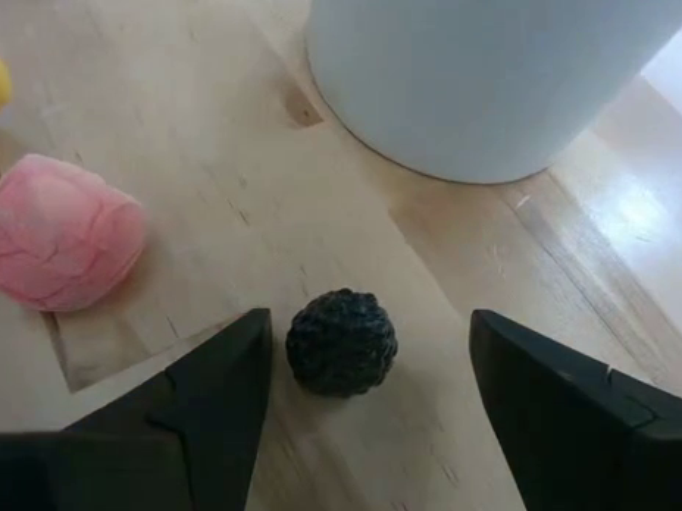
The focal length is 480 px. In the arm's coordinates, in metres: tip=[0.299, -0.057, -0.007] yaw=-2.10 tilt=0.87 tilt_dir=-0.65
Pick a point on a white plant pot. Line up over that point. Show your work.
White plant pot: at (469, 72)
Going straight down, the gripper lands at: (385, 329)
Error right in the image ≈ 0.015 m
Error up in the image ≈ 0.054 m
Image right, in the arm's axes = (cos(yaw), sin(yaw)) = (cos(-2.10), sin(-2.10)) = (-0.505, -0.863)
Image up, in the arm's axes = (-sin(yaw), cos(yaw)) = (0.863, -0.505)
Move = error right · image right + error up · image up = 0.015 · (-0.505, -0.863) + 0.054 · (0.863, -0.505) = (0.039, -0.040) m
New position = tip + move = (0.299, -0.057) + (0.039, -0.040) = (0.338, -0.097) m
Distance to move = √(0.039² + (-0.040)²) = 0.056 m
Lined up to begin with (within 0.02 m)? 0.056 ≥ 0.02, so no
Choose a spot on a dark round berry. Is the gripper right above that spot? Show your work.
Dark round berry: at (343, 336)
Going straight down, the gripper lands at: (385, 329)
Error right in the image ≈ -0.012 m
Error up in the image ≈ -0.006 m
Image right, in the arm's axes = (cos(yaw), sin(yaw)) = (cos(-2.10), sin(-2.10)) = (-0.505, -0.863)
Image up, in the arm's axes = (-sin(yaw), cos(yaw)) = (0.863, -0.505)
Move = error right · image right + error up · image up = -0.012 · (-0.505, -0.863) + (-0.006) · (0.863, -0.505) = (0.001, 0.013) m
New position = tip + move = (0.299, -0.057) + (0.001, 0.013) = (0.300, -0.044) m
Distance to move = √(0.001² + 0.013²) = 0.013 m
Lined up (within 0.02 m)? 0.013 < 0.02, so yes
